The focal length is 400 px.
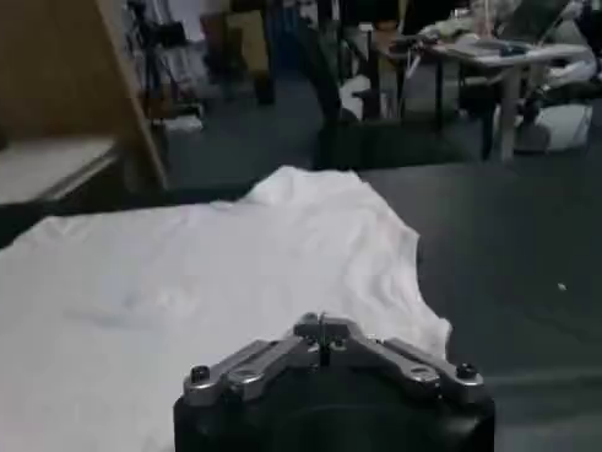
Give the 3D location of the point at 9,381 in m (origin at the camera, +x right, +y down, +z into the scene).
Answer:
(-0.268, 0.142, 0.360)

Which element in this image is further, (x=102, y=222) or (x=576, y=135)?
(x=576, y=135)

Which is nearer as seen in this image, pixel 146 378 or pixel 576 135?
pixel 146 378

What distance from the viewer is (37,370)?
0.368 m

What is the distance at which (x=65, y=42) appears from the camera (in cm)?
140.0

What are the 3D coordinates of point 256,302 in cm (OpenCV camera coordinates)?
(-4.7, 8.1, 42.2)

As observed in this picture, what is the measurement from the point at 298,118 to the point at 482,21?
8.543 ft

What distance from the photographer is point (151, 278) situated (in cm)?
48.9

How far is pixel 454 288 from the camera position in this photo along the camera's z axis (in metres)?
0.409

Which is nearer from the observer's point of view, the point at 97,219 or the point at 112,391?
the point at 112,391

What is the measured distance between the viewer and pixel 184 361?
1.167 ft

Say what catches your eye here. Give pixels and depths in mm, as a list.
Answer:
- T-shirt (188,295): 450 mm

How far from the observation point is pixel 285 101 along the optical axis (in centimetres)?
537.8

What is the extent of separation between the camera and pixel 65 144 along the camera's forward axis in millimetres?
1302

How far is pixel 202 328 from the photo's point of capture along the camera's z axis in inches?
15.53

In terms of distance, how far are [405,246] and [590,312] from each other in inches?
7.39

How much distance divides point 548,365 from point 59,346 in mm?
446

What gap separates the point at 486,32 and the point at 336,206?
78.97 inches
